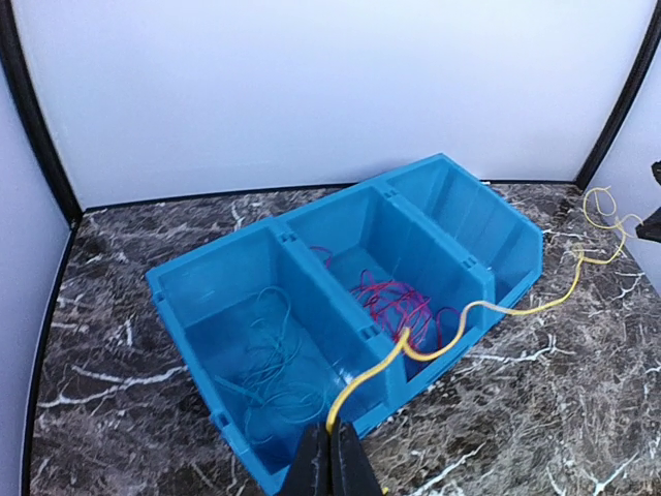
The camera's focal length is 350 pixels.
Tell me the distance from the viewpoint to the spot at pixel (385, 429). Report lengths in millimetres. About 354mm
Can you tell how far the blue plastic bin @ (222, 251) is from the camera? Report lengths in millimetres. About 367mm
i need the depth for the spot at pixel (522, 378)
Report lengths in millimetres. About 398mm
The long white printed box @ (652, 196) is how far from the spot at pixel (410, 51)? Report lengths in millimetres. This photo doesn't show any long white printed box.
